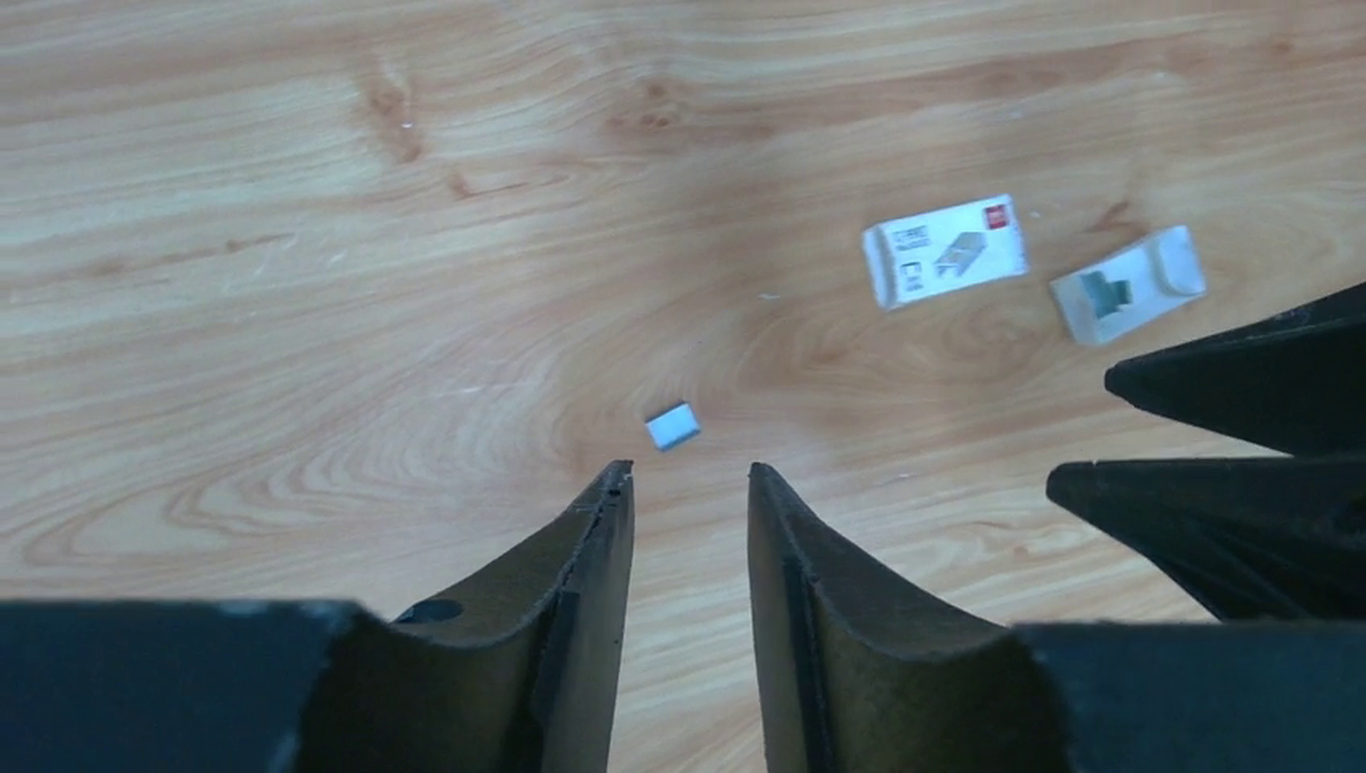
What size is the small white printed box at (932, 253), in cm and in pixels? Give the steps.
Actual span ≈ 5.7 cm
Endpoints: (868, 270), (1020, 232)
Span in the image = √((1020 − 868)² + (270 − 232)²) = 157 px
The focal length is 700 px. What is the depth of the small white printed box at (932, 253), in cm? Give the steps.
Depth = focal length × actual span ÷ span in the image = 700 × 5.7 ÷ 157 = 25.4 cm
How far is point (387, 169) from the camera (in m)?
0.237
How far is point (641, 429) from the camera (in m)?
0.258
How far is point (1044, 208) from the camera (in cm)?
28.2
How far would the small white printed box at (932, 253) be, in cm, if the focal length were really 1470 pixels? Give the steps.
Depth = focal length × actual span ÷ span in the image = 1470 × 5.7 ÷ 157 = 53.4 cm
